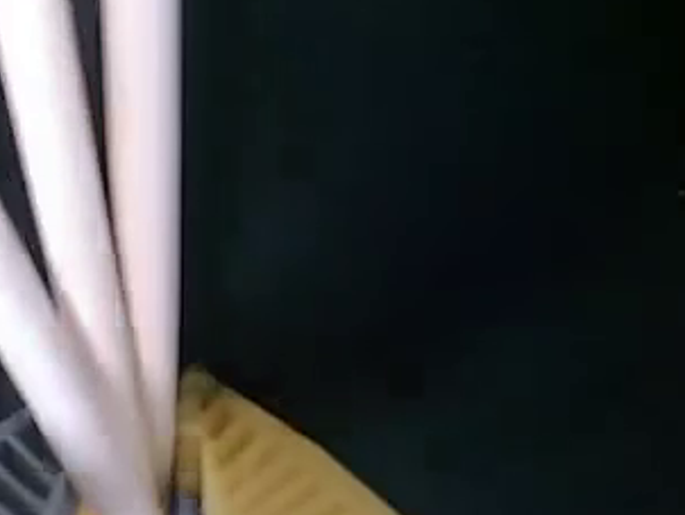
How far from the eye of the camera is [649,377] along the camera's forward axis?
0.409ft

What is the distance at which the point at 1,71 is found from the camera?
0.09 meters

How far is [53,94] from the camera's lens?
0.08 meters

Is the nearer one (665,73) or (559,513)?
(665,73)

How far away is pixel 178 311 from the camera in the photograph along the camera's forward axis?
0.11 metres

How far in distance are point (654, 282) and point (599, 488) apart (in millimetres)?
35

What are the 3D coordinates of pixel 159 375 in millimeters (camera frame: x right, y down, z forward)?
(-19, 12, 105)

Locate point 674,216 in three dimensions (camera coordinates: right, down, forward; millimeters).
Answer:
(33, -4, 110)

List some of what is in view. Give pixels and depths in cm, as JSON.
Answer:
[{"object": "chopstick", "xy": [128, 119], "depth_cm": 8.8}]

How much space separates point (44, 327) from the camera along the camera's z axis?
3.60 inches

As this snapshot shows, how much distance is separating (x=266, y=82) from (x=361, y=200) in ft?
0.06

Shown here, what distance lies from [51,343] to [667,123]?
61 mm

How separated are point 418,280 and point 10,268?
1.69 inches

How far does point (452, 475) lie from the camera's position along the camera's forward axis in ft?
0.43

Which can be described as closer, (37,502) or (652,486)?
(37,502)

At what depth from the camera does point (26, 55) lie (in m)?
0.08

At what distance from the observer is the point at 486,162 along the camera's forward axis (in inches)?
3.97
